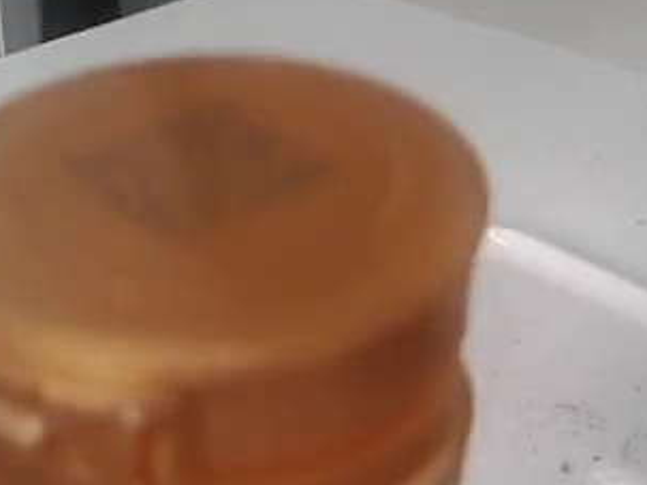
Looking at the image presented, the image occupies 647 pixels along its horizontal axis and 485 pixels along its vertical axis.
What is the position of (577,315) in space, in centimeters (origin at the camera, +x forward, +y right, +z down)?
(48.5, 11.8, 3.4)

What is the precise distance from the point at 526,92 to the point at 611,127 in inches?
2.64

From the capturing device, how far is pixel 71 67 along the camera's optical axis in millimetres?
693

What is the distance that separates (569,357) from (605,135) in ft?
0.79

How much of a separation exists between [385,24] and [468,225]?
33.6 centimetres

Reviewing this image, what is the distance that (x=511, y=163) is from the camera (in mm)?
615

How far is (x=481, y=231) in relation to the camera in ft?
1.69

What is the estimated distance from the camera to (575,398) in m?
0.43

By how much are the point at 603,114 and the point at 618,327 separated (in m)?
0.24

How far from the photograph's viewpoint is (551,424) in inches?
16.60

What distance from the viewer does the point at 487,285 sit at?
50.4 centimetres

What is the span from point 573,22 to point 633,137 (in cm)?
20.6

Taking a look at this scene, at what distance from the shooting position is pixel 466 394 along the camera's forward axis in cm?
41.4

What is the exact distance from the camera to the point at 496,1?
866 millimetres

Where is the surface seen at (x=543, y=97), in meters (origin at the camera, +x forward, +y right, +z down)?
(0.700, 0.146, -0.096)

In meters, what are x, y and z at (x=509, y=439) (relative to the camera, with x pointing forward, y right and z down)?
(0.413, 0.074, 0.078)

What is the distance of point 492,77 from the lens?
2.378 ft
